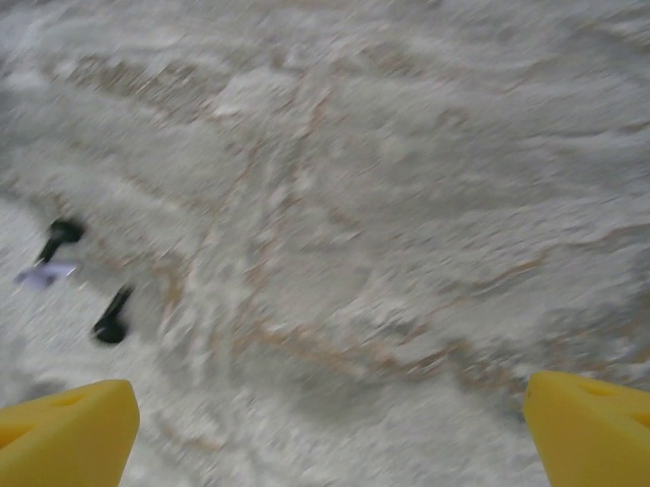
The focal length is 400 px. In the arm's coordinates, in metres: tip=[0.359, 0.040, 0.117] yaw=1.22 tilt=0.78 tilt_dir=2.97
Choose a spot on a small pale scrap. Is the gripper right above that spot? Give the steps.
Small pale scrap: pixel (46, 272)
Where the gripper would land: (368, 380)
Error right in the image ≈ -0.192 m
Error up in the image ≈ 0.062 m
Image right, in the arm's axes = (cos(yaw), sin(yaw)) = (cos(1.22), sin(1.22)) = (0.344, 0.939)
Image up, in the arm's axes = (-sin(yaw), cos(yaw)) = (-0.939, 0.344)
Move = error right × image right + error up × image up = -0.192 × (0.344, 0.939) + 0.062 × (-0.939, 0.344) = (-0.124, -0.159) m
New position = tip + move = (0.359, 0.040) + (-0.124, -0.159) = (0.235, -0.119) m
Length of the move = √((-0.124)² + (-0.159)²) = 0.202 m
Lined up (within 0.02 m)? 0.202 ≥ 0.02, so no
